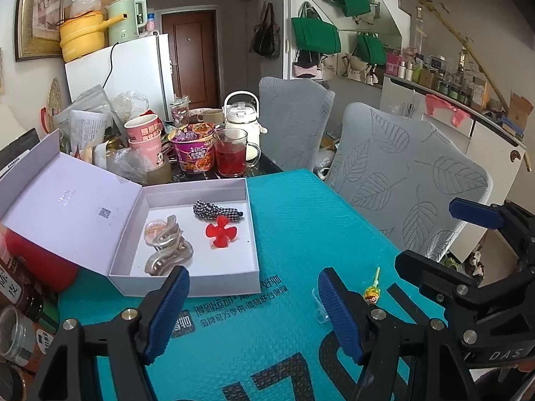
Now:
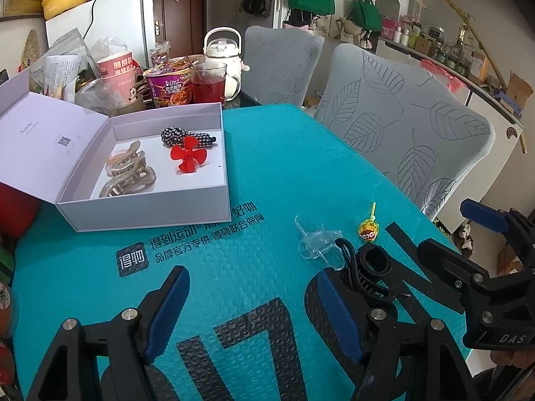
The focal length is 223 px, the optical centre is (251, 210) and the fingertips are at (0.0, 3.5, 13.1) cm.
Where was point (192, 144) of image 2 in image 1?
[224, 222]
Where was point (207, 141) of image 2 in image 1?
[235, 216]
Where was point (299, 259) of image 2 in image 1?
[315, 322]
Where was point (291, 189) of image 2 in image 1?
[309, 261]
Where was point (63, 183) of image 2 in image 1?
[111, 256]
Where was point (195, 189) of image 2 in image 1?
[230, 264]
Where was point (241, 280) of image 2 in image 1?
[270, 340]
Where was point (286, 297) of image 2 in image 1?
[305, 352]
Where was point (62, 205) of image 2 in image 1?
[114, 277]
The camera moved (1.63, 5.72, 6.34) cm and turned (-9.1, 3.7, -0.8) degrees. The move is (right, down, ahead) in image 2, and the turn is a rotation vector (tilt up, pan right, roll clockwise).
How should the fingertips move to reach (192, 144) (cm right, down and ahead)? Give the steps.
Same point in image 1: (224, 222)
Lens distortion: too large to triangulate
Depth ≈ 30.6 cm
Right of the camera ≈ -8.6 cm
Down from the camera ≈ -9.6 cm
Offset = (right, down, depth) - fingertips = (-8.6, -9.6, 30.6) - (0.0, 3.5, 13.1) = (-8.6, -13.1, 17.5) cm
Between the fingers? no
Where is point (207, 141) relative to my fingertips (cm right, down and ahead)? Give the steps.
Same point in image 1: (235, 216)
Lens distortion: too large to triangulate
Depth ≈ 34.3 cm
Right of the camera ≈ -7.1 cm
Down from the camera ≈ -11.0 cm
Offset = (right, down, depth) - fingertips = (-7.1, -11.0, 34.3) - (0.0, 3.5, 13.1) = (-7.1, -14.5, 21.2) cm
Between the fingers? no
